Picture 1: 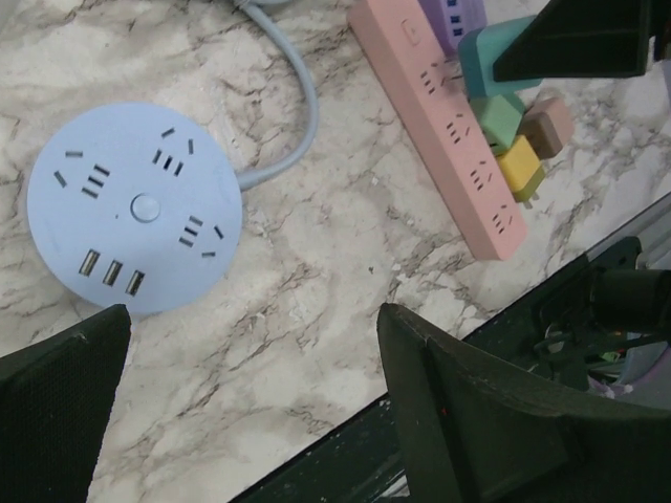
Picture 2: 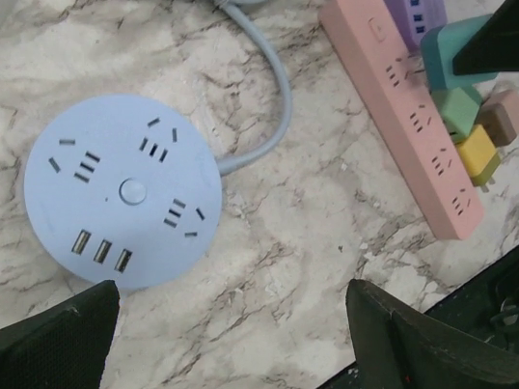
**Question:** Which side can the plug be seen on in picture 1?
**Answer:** Right.

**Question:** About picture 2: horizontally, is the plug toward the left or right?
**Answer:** Right.

